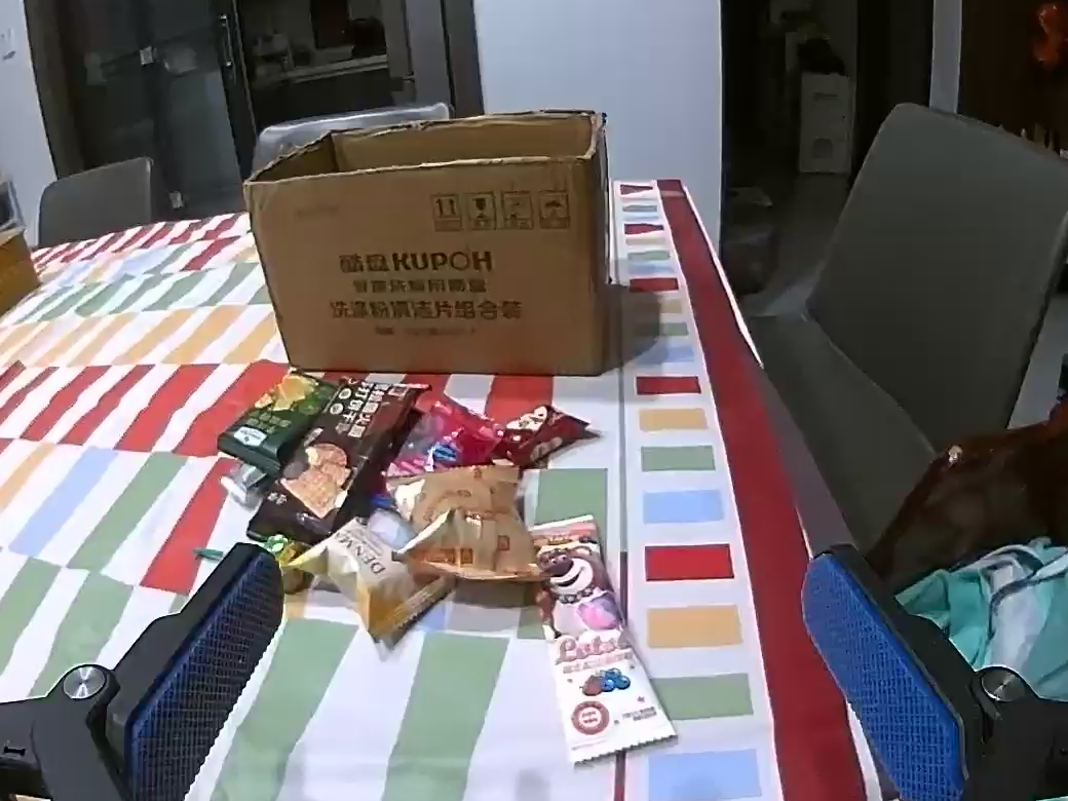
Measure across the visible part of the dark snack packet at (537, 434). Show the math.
Physical span ≈ 5.0 cm
Endpoints: (495, 457), (573, 416)
Span in pixels = √((573 − 495)² + (457 − 416)²) = 88 px
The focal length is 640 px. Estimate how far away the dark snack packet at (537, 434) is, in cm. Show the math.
Depth = focal length × physical span ÷ span in pixels = 640 × 5.0 ÷ 88 = 36.4 cm
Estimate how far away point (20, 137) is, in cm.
157.8
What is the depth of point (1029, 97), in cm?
180.6
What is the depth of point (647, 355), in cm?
43.7
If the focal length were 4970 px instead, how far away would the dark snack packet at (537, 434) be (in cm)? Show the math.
Depth = focal length × physical span ÷ span in pixels = 4970 × 5.0 ÷ 88 = 282.4 cm
